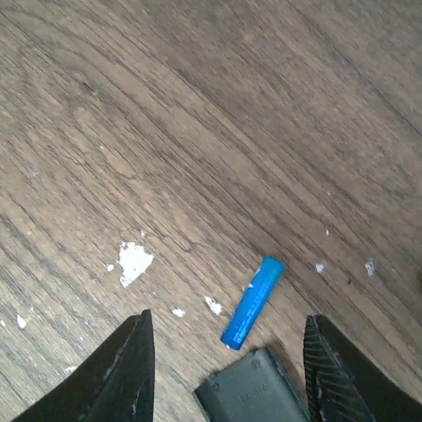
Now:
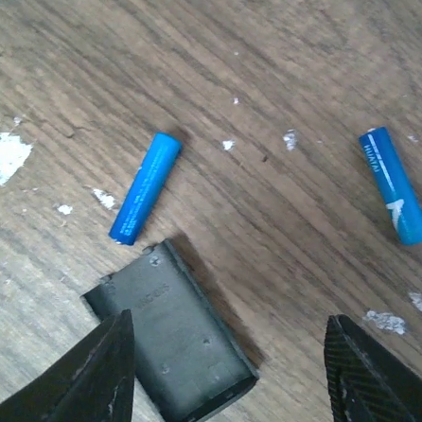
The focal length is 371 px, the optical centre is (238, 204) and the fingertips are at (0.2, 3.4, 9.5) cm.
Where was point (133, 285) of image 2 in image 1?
[236, 383]
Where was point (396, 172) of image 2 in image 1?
out of view
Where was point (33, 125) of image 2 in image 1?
[156, 238]
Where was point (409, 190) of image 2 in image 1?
out of view
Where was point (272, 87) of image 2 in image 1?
[356, 223]
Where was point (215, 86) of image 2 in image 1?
[310, 218]
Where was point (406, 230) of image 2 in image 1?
out of view
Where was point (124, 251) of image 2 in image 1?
[229, 353]
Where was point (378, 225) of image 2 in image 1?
out of view
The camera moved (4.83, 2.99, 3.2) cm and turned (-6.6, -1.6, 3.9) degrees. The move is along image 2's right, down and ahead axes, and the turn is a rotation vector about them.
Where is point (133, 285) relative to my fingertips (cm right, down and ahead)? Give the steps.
Match in image 1: (236, 383)
Lens distortion: small
Without the rotation = (236, 383) rotated by (6.6, 1.6, -3.9) degrees = (256, 332)
Parallax in x = 256 - 133 = 123 px
Pixels from centre = 256 - 238 = 18 px
Depth = (focal length · move right - pixels from centre · move ahead) / parallax = (371 · 4.83 - 18 · 3.2) / 123 = (1791.93 - 57.6) / 123 = 1734.33 / 123 = 14.1 cm
Right of the camera = (x - centre x) · depth / focal length = (133 - 238) · 14.1 / 371 = -4.0 cm
Down from the camera = (y - centre y) · depth / focal length = (285 - 204) · 14.1 / 371 = 3.1 cm
Offset = (right, down, depth) - fingertips = (-4.0, 3.1, 14.1) - (0.2, 3.4, 9.5) = (-4.2, -0.3, 4.6) cm
Would the fingertips close on that exact spot? no
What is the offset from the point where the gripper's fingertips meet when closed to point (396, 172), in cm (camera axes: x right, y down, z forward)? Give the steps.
Match in image 1: out of view, so can't triangulate
Depth ≈ 13.0 cm
Right of the camera = (x - centre x) · depth / focal length = (396 - 238) · 13.0 / 371 = 5.5 cm
Down from the camera = (y - centre y) · depth / focal length = (172 - 204) · 13.0 / 371 = -1.1 cm
Offset = (right, down, depth) - fingertips = (5.5, -1.1, 13.0) - (0.2, 3.4, 9.5) = (5.3, -4.5, 3.5) cm
Would the fingertips close on that exact spot? no
